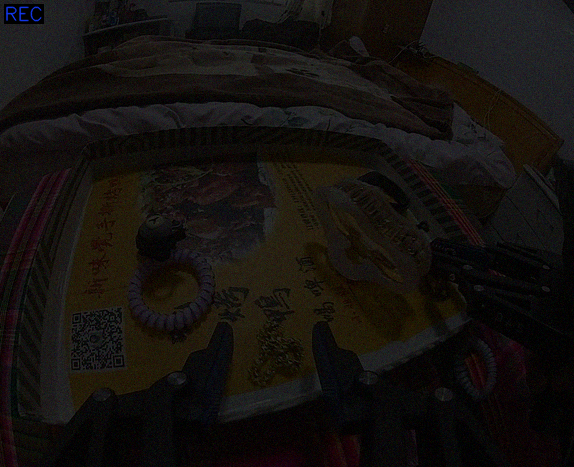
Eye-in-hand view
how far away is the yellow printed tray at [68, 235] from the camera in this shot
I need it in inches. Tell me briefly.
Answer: Depth: 5.5 inches.
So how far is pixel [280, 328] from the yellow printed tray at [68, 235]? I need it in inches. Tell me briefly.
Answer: Around 6.5 inches, point to point.
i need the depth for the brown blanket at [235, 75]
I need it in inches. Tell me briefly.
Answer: About 25.9 inches from the camera.
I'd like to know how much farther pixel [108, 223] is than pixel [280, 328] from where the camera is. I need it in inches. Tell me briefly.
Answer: by 1.0 inches
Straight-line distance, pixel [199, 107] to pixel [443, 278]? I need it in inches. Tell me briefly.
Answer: approx 19.7 inches
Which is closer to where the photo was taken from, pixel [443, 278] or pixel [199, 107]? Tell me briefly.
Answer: Should be pixel [443, 278].
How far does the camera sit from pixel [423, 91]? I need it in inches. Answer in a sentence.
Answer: The camera is 43.4 inches from pixel [423, 91].
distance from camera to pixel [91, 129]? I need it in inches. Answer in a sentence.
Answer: It's roughly 14.6 inches from the lens.
